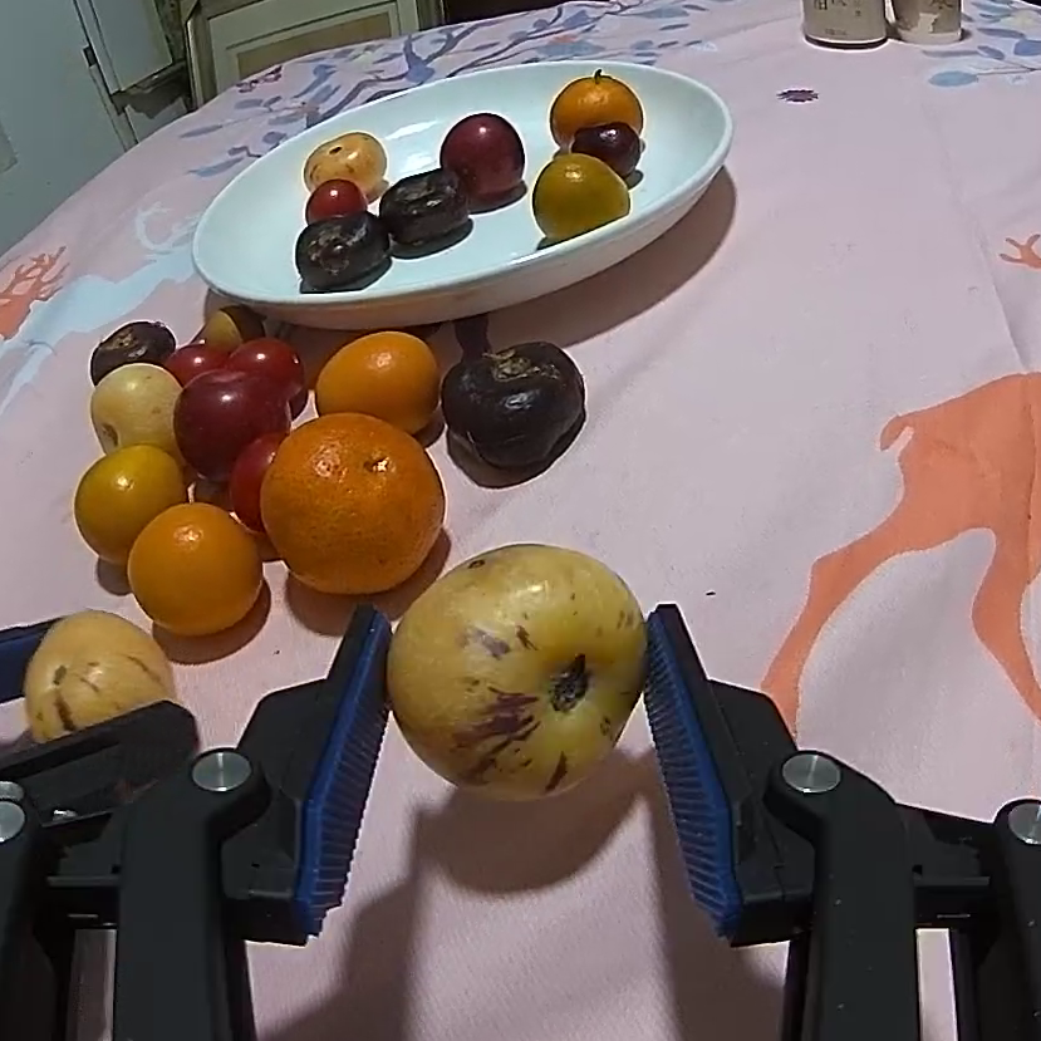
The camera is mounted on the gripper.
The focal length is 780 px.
In this image, is the speckled yellow fruit seen at x=517, y=661 narrower than 20 millimeters? Answer yes or no. no
Measure how far the speckled yellow fruit seen at x=517, y=661 and the larger orange seen at x=350, y=490 are from each other. Report lengths in millimetres. A rough figure will do. Leave out the unit. 90
Quick check: width of the larger orange seen at x=350, y=490? Report lengths in millimetres. A rough figure will do. Leave out the unit. 46
